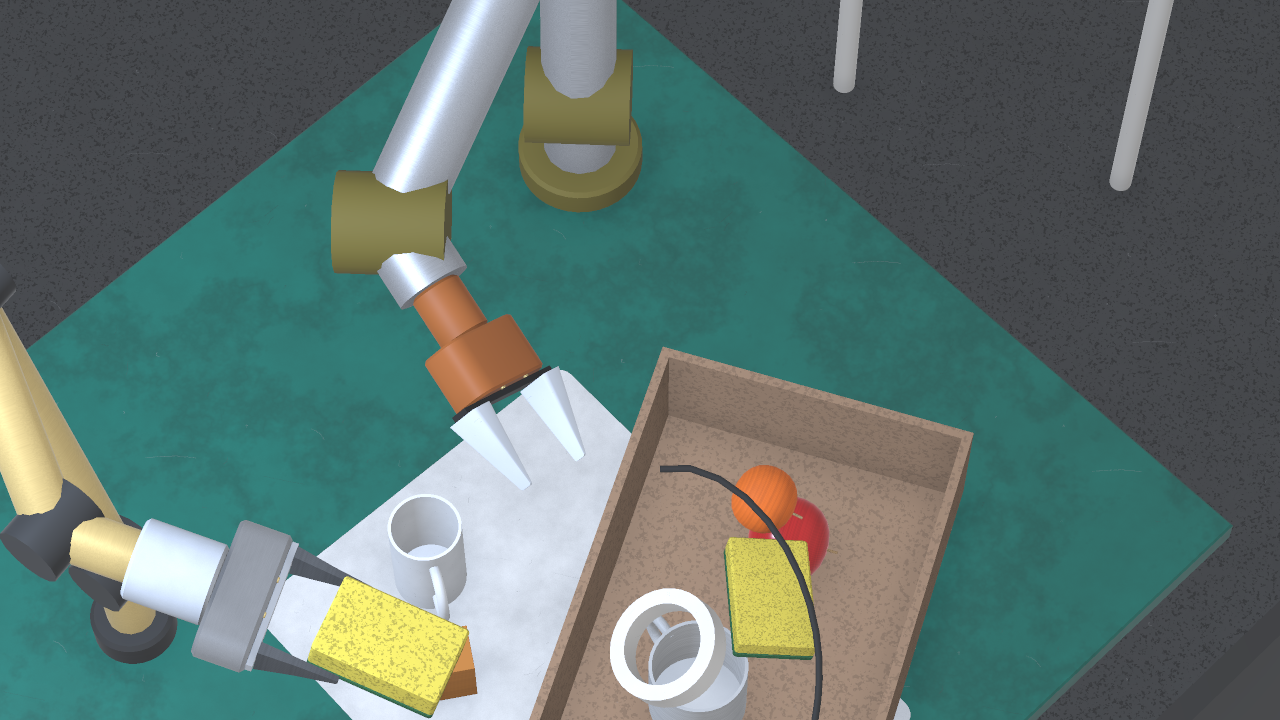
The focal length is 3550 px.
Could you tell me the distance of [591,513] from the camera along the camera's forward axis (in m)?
3.359

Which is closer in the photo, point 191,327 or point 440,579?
point 440,579

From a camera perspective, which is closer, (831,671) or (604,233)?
(831,671)

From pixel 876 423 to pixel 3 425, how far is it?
84.9 centimetres

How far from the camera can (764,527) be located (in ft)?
10.581

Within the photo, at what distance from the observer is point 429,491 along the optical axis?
11.057 feet

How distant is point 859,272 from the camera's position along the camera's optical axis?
11.432ft

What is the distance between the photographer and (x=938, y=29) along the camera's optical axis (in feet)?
15.262

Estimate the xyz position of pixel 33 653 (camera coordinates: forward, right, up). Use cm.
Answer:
(329.1, -56.3, -27.2)

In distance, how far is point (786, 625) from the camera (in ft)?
10.445

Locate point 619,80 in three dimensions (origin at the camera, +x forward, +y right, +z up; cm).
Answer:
(339.3, -2.0, 26.7)

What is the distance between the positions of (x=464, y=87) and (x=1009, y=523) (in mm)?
669

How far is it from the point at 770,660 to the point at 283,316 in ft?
1.952

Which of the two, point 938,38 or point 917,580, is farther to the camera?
point 938,38

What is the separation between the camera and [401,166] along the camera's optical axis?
10.443 ft

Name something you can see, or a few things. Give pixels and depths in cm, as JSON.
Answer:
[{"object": "mug", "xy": [427, 552], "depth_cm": 333.5}, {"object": "sponge", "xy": [767, 599], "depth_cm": 319.6}]

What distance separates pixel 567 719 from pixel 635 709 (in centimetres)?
6.3

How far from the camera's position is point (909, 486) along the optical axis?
3.369 meters
